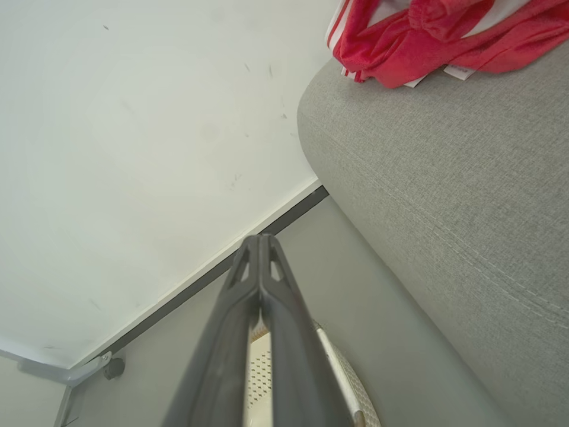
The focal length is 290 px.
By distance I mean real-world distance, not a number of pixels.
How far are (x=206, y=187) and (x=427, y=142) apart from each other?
54.7cm

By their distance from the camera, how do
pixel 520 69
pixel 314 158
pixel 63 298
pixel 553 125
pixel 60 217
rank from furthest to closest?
pixel 63 298, pixel 60 217, pixel 314 158, pixel 520 69, pixel 553 125

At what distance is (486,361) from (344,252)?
45.4 centimetres

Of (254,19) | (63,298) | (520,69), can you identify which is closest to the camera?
(520,69)

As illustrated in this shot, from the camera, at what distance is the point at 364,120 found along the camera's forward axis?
1.048 ft

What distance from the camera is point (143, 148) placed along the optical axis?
2.024 feet

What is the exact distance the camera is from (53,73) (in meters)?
0.508

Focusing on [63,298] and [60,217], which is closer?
[60,217]

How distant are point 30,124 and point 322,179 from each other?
0.581 m

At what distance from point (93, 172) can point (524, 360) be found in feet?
2.463

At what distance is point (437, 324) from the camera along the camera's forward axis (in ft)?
0.884

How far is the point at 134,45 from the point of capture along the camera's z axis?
1.701 feet

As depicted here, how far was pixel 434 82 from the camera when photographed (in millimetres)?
267

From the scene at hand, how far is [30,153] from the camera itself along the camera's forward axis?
0.565 metres

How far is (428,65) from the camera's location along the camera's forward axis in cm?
25.2

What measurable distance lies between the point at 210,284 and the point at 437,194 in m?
0.760

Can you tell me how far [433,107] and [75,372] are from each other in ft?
3.824

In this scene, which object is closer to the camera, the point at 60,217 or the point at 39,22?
the point at 39,22

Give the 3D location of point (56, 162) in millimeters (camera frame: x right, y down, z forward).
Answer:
(-489, -110, 588)

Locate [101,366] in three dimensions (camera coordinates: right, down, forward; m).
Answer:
(-0.584, 0.486, 0.834)

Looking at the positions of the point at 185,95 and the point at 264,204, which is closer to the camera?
the point at 185,95

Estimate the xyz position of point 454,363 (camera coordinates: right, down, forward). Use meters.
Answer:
(0.256, 0.224, 0.412)

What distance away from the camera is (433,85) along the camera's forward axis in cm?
26.6
